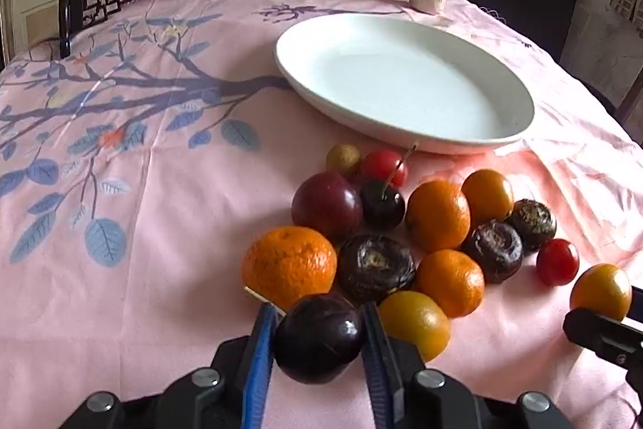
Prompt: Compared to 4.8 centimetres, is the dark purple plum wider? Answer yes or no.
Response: no

